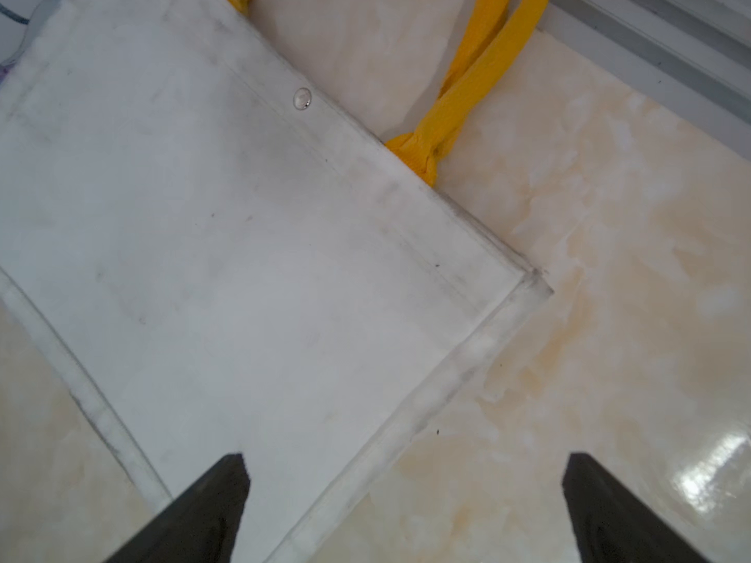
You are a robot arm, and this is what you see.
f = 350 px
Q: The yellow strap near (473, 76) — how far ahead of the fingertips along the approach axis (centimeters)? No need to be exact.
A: 12 centimeters
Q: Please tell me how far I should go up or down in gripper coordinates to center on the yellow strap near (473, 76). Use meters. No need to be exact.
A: Up 0.10 meters
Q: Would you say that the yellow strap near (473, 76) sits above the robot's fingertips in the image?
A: Yes
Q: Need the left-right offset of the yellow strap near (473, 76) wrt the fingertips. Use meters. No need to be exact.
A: Right 0.03 meters
